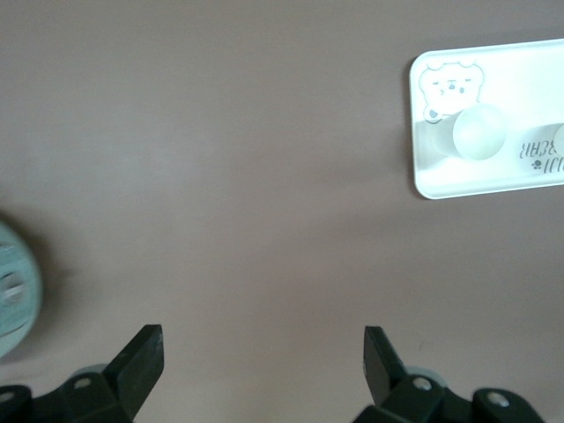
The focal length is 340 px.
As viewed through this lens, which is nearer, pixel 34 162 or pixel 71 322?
pixel 34 162

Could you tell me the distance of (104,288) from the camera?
535mm

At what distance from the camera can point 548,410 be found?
0.617 metres

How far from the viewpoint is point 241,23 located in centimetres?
48.9

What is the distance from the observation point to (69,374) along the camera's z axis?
1.817 feet

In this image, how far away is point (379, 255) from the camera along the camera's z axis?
0.554 m

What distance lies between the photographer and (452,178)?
53.6 cm

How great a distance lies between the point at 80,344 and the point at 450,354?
621 millimetres

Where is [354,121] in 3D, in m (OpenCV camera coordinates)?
(0.106, -0.143, 0.520)

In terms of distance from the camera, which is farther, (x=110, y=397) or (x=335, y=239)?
(x=335, y=239)

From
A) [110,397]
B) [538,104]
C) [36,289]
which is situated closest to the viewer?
[110,397]

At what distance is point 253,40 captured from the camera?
49.4 cm

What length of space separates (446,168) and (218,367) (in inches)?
19.30

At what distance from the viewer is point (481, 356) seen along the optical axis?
593 mm

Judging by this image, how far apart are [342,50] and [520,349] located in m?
0.589

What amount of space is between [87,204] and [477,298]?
2.125 ft

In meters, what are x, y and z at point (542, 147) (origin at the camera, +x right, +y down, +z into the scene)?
(0.412, -0.108, 0.542)
